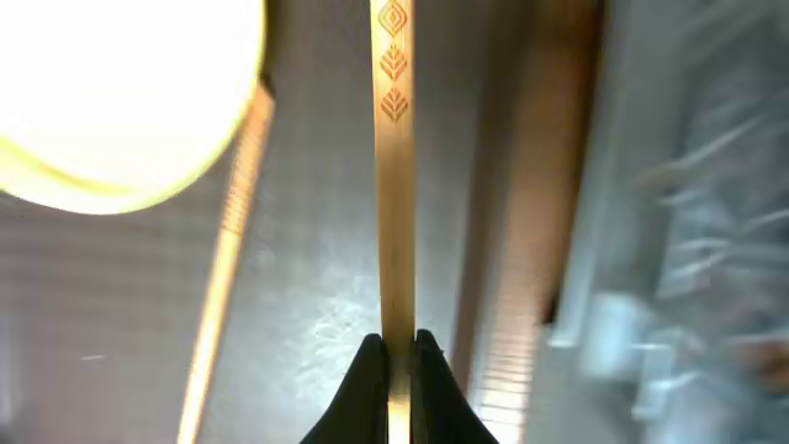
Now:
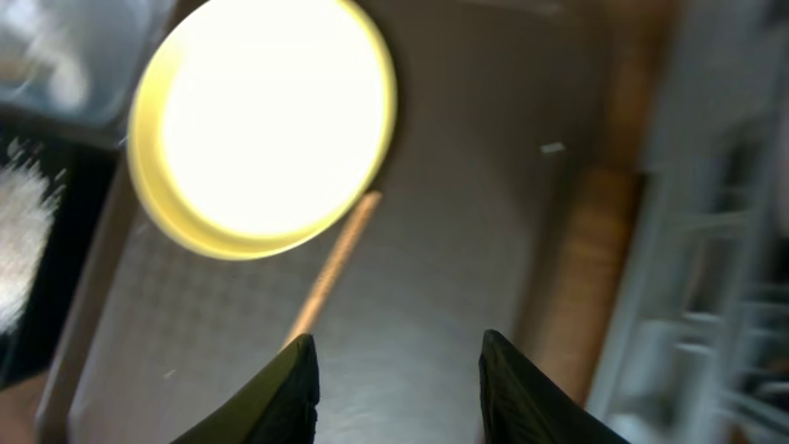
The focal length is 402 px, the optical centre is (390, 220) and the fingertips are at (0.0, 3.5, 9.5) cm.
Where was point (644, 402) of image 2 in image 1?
[630, 273]
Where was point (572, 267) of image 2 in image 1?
[527, 135]
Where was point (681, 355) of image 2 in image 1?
[662, 213]
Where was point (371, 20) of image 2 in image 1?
out of view
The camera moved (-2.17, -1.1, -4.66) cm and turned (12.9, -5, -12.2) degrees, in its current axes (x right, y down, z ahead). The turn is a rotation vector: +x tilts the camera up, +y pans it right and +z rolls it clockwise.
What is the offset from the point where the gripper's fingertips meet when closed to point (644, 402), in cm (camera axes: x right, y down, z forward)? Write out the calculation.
Same point in image 1: (630, 273)
Lens distortion: small
With the camera's turn undone = (630, 273) rotated by (-12.9, 5, 12.2) degrees = (671, 438)
Parallax in y = 438 − 402 = 36 px
Pixels from centre = 438 − 220 = 218 px
Depth = (focal length × move down − pixels from centre × move ahead) / parallax = (402 × (-1.1) − 218 × (-4.66)) / 36 = (-442.2 − (-1015.88)) / 36 = 573.68 / 36 = 15.9 cm
Right of the camera ≈ 10.2 cm
Down from the camera ≈ 7.3 cm
Offset = (right, down, depth) − fingertips = (10.2, 7.3, 15.9) − (0.0, 3.5, 9.5) = (10.2, 3.8, 6.4) cm
Would the fingertips close on that exact spot? no
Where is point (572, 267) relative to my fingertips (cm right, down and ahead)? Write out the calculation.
Same point in image 1: (527, 135)
Lens distortion: small
With the camera's turn undone = (527, 135) rotated by (-12.9, 5, 12.2) degrees = (571, 260)
Parallax in y = 260 − 267 = -7 px, too small to triangulate
Estimated depth ≈ 22.4 cm
Right of the camera = (x − centre x) × depth / focal length = (572 − 390) × 22.4 / 402 = 10.1 cm
Down from the camera = (y − centre y) × depth / focal length = (267 − 220) × 22.4 / 402 = 2.6 cm
Offset = (right, down, depth) − fingertips = (10.1, 2.6, 22.4) − (0.0, 3.5, 9.5) = (10.1, -0.9, 12.9) cm
Would the fingertips close on that exact spot? no
